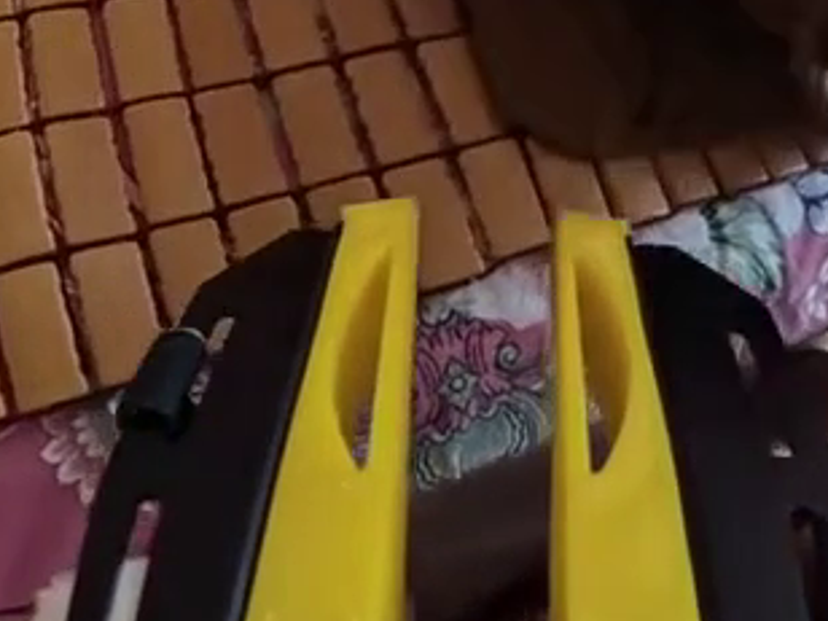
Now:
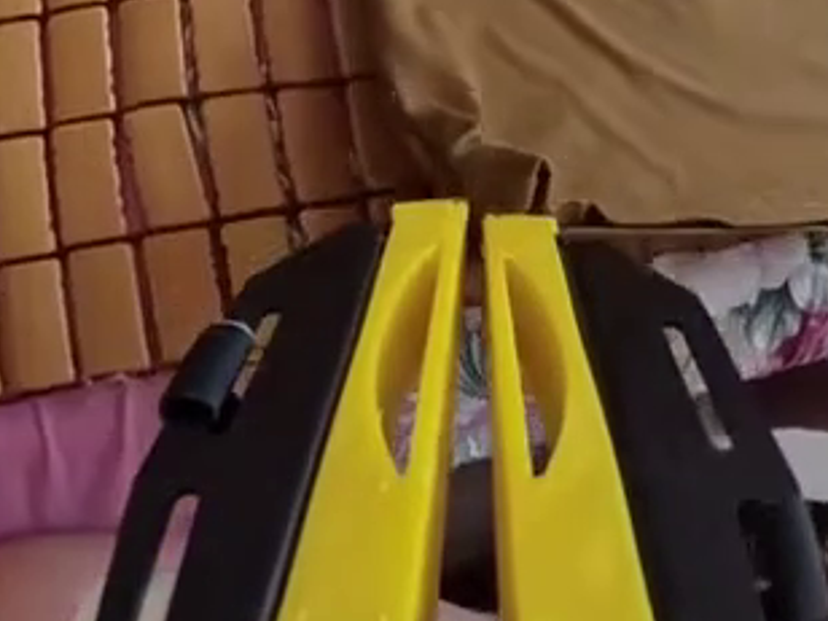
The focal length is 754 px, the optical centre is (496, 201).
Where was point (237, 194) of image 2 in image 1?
[7, 242]
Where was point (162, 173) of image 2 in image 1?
out of view
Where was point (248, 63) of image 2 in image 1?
[18, 100]
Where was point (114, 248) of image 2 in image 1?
out of view
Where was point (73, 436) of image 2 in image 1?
out of view
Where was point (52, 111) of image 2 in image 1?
out of view
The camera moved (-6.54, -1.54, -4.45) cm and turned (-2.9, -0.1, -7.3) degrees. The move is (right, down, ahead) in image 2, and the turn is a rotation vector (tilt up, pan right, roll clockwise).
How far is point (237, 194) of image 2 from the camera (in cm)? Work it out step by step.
In image 1: (7, 242)
Lens distortion: too large to triangulate
Estimated depth ≈ 26.0 cm
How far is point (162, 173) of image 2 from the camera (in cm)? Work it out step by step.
In image 1: out of view, so can't triangulate
Estimated depth ≈ 25.4 cm
